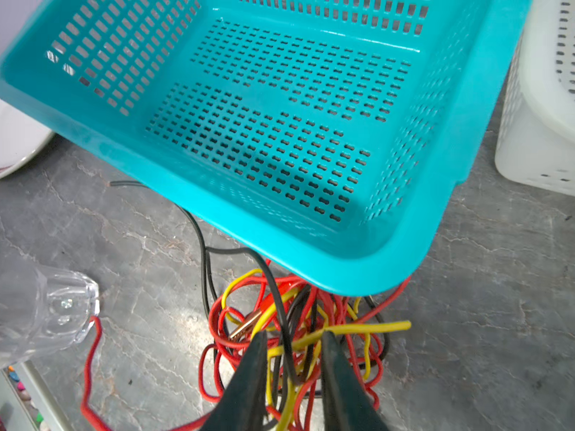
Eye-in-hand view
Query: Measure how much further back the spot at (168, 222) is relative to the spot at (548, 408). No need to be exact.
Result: about 96 mm
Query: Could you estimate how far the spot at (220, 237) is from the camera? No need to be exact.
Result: about 232 mm
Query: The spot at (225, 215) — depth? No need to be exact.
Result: about 115 mm
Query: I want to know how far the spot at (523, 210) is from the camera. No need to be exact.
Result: about 185 mm
